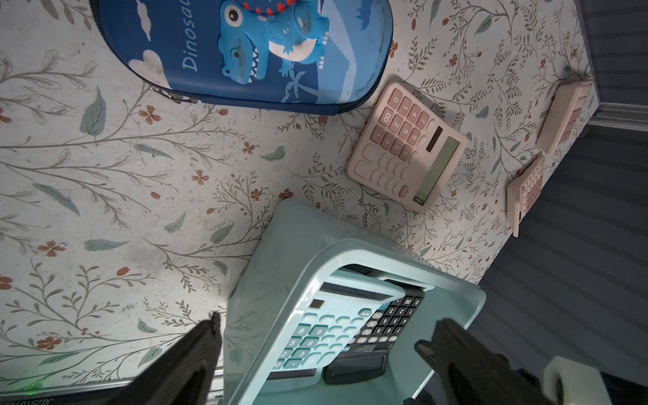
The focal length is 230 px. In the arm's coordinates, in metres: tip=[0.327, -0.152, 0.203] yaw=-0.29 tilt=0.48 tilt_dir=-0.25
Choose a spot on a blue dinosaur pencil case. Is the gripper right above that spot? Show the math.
Blue dinosaur pencil case: pixel (298, 55)
Spot straight below the gripper: (243, 180)
Offset right in the picture ≈ 0.053 m
Offset up in the picture ≈ 0.108 m
Picture right, in the arm's axes = (cos(yaw), sin(yaw)) = (cos(-0.29), sin(-0.29)) = (0.958, -0.286)
Picture up, in the arm's axes = (-sin(yaw), cos(yaw)) = (0.286, 0.958)
Move = offset right × picture right + offset up × picture up = 0.053 × (0.958, -0.286) + 0.108 × (0.286, 0.958) = (0.082, 0.088) m
Target = tip + move = (0.327, -0.152) + (0.082, 0.088) = (0.409, -0.064) m
Distance to move = √(0.082² + 0.088²) = 0.120 m
Lined up (within 0.02 m)? 0.120 ≥ 0.02, so no
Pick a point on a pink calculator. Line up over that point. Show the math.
Pink calculator: pixel (408, 151)
Spot straight below the gripper: (243, 180)
Offset right in the picture ≈ 0.209 m
Offset up in the picture ≈ 0.012 m
Picture right, in the arm's axes = (cos(yaw), sin(yaw)) = (cos(-0.29), sin(-0.29)) = (0.958, -0.286)
Picture up, in the arm's axes = (-sin(yaw), cos(yaw)) = (0.286, 0.958)
Move = offset right × picture right + offset up × picture up = 0.209 × (0.958, -0.286) + 0.012 × (0.286, 0.958) = (0.204, -0.048) m
Target = tip + move = (0.327, -0.152) + (0.204, -0.048) = (0.531, -0.200) m
Distance to move = √(0.204² + (-0.048)²) = 0.210 m
Lined up to begin with (within 0.02 m)? 0.210 ≥ 0.02, so no
